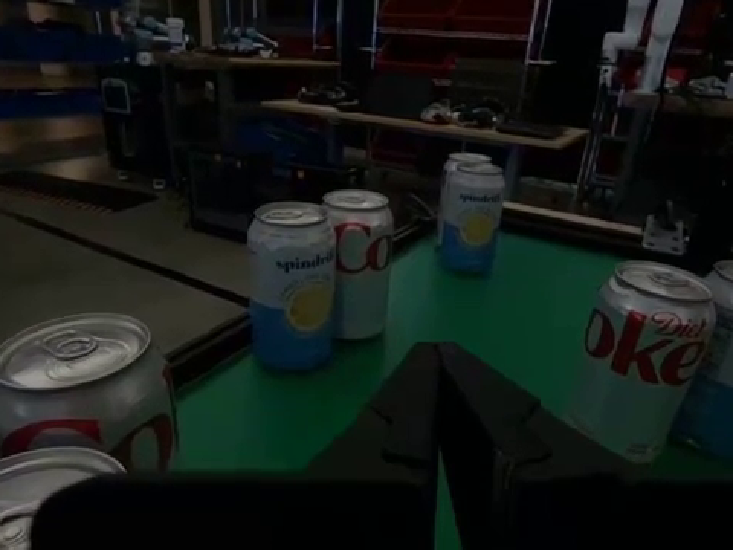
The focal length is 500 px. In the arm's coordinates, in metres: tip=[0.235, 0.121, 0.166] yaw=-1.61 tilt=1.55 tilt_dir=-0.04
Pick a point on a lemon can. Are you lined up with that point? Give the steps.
Lemon can: at (292, 234)
Going straight down, the gripper lands: below the image
Error right in the image ≈ -0.073 m
Error up in the image ≈ 0.235 m
Image right, in the arm's axes = (cos(yaw), sin(yaw)) = (cos(-1.61), sin(-1.61)) = (-0.039, -0.999)
Image up, in the arm's axes = (-sin(yaw), cos(yaw)) = (0.999, -0.039)
Move = error right × image right + error up × image up = -0.073 × (-0.039, -0.999) + 0.235 × (0.999, -0.039) = (0.238, 0.064) m
New position = tip + move = (0.235, 0.121) + (0.238, 0.064) = (0.473, 0.185) m
Length of the move = √(0.238² + 0.064²) = 0.246 m
Lined up (within 0.02 m)? 0.246 ≥ 0.02, so no
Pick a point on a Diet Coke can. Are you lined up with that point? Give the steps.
Diet Coke can: at (359, 214)
Going straight down, the gripper lands: below the image
Error right in the image ≈ -0.030 m
Error up in the image ≈ 0.286 m
Image right, in the arm's axes = (cos(yaw), sin(yaw)) = (cos(-1.61), sin(-1.61)) = (-0.039, -0.999)
Image up, in the arm's axes = (-sin(yaw), cos(yaw)) = (0.999, -0.039)
Move = error right × image right + error up × image up = -0.030 × (-0.039, -0.999) + 0.286 × (0.999, -0.039) = (0.287, 0.019) m
New position = tip + move = (0.235, 0.121) + (0.287, 0.019) = (0.522, 0.140) m
Length of the move = √(0.287² + 0.019²) = 0.288 m
Lined up (within 0.02 m)? 0.288 ≥ 0.02, so no
